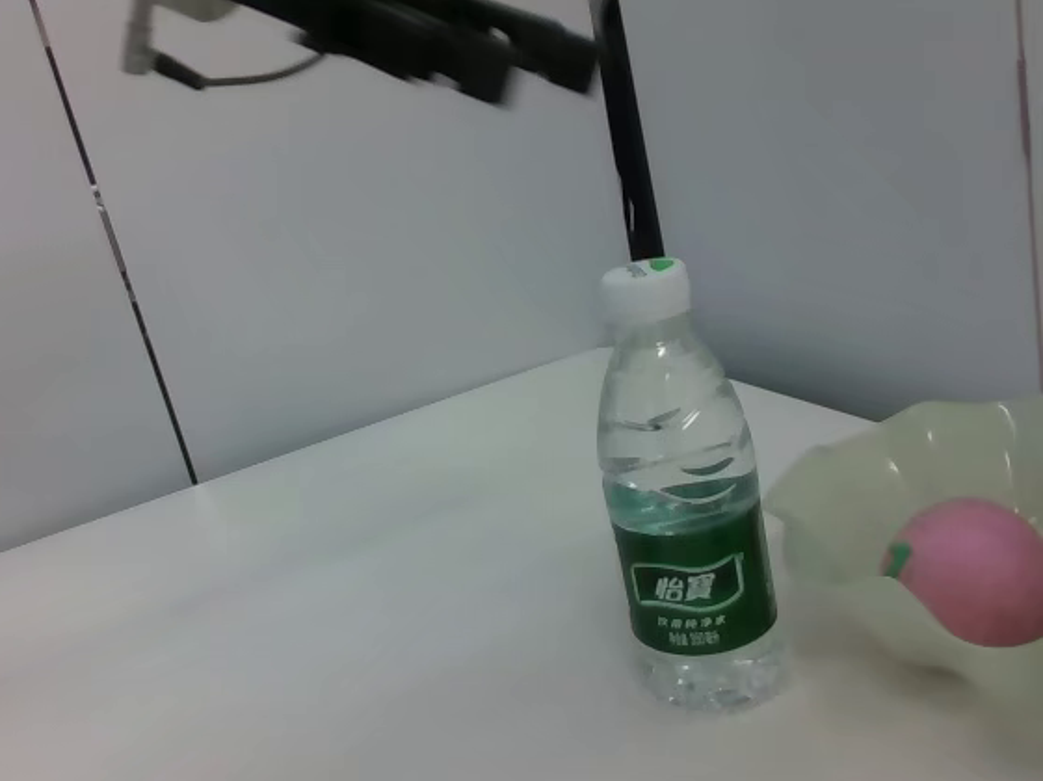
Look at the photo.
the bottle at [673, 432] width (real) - 57 mm.
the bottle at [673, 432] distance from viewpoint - 417 mm.
